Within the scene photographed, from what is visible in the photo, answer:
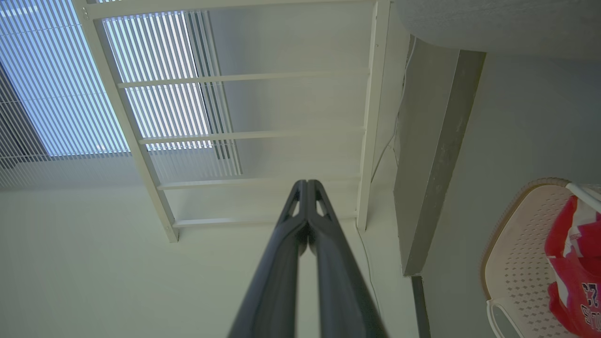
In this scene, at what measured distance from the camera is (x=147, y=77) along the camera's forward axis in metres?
0.781

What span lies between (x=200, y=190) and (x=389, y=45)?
1000mm

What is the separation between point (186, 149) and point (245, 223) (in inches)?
17.39

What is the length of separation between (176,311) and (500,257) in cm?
109.0

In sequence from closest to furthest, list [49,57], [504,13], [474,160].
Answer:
[504,13], [474,160], [49,57]

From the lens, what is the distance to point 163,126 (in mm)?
883

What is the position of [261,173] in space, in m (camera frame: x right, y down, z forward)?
(-0.183, 0.023, 1.103)

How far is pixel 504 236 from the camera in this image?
39.0cm

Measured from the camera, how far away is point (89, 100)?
99.2cm

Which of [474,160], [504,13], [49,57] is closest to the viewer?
[504,13]

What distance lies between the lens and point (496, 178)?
0.547 metres

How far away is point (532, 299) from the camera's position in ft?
1.294

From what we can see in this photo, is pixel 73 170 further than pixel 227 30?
Yes

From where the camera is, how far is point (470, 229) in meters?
0.651

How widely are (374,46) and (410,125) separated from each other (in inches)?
12.90

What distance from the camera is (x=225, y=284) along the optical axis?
0.944 meters

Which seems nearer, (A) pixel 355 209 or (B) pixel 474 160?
(B) pixel 474 160

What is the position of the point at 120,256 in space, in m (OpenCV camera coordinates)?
(-0.801, 0.391, 0.992)

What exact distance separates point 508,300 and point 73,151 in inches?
68.63

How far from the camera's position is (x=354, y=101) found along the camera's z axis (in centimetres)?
98.3

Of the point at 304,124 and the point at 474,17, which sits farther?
the point at 304,124

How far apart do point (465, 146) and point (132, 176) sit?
4.601 ft

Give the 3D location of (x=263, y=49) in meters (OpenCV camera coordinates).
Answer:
(-0.139, -0.457, 0.871)
